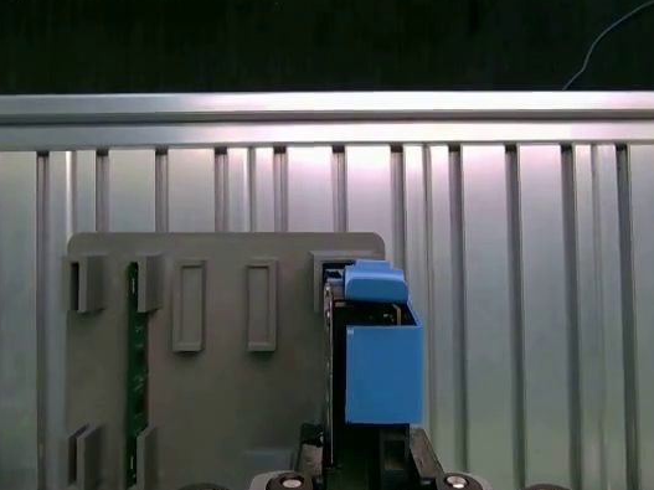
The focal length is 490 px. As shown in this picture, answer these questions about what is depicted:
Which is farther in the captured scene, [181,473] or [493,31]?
[493,31]

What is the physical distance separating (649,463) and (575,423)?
6.0cm

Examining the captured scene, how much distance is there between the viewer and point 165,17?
113.0 cm

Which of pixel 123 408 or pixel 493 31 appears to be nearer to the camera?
pixel 123 408

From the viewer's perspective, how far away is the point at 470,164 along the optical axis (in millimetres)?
333

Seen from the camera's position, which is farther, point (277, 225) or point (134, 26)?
point (134, 26)

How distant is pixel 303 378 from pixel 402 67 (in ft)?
3.226

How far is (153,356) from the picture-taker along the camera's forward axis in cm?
31.7

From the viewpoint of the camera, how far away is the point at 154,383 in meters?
0.318

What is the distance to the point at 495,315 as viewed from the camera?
0.334m

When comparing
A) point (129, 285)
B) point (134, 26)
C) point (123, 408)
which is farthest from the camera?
point (134, 26)

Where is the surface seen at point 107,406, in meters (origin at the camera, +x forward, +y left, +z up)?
(0.316, 0.141, -0.103)

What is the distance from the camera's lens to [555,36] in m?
1.157

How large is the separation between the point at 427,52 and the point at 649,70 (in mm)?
550

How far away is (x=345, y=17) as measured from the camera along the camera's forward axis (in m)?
1.140

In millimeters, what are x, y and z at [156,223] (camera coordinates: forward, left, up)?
(327, 113, 14)

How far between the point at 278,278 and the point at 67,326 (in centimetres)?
13.9

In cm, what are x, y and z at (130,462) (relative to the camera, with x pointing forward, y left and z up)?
(29.8, 11.8, -13.1)

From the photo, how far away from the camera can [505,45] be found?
3.780 feet

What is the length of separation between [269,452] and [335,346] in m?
0.220

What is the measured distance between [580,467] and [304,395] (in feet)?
0.648

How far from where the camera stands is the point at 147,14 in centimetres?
112.9

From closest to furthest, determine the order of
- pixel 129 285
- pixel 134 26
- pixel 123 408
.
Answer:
pixel 129 285 → pixel 123 408 → pixel 134 26
